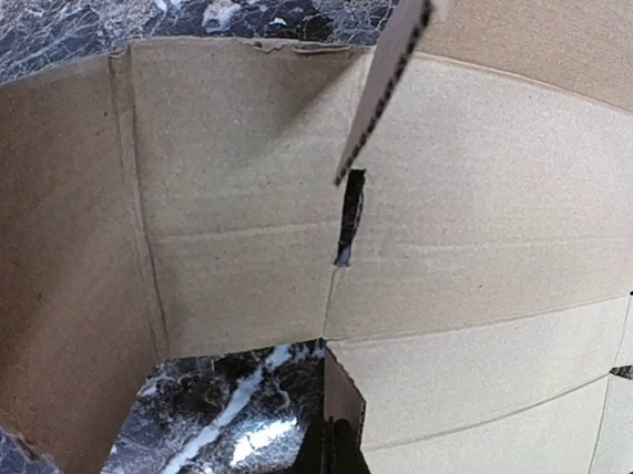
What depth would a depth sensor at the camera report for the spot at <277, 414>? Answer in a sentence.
The distance from the camera to the spot at <277, 414> comes out to 12.7 centimetres.
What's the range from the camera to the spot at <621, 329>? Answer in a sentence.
The distance between the lens and the spot at <621, 329> is 16.8 centimetres.
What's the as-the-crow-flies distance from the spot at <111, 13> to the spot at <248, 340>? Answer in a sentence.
The Euclidean distance from the spot at <111, 13> to the spot at <248, 340> measures 13.2 centimetres.
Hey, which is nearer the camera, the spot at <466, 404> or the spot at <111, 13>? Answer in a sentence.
Of the spot at <466, 404> and the spot at <111, 13>, nearest the camera position is the spot at <111, 13>.
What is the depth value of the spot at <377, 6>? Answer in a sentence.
The range from the camera to the spot at <377, 6> is 13.8 centimetres.
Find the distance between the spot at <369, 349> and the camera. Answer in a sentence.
From where the picture was taken, the spot at <369, 349> is about 13.1 centimetres away.
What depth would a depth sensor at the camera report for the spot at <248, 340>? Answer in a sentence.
Seen from the camera, the spot at <248, 340> lies at a depth of 12.0 centimetres.
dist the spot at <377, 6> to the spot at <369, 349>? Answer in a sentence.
The direct distance between the spot at <377, 6> and the spot at <369, 349> works out to 13.7 centimetres.
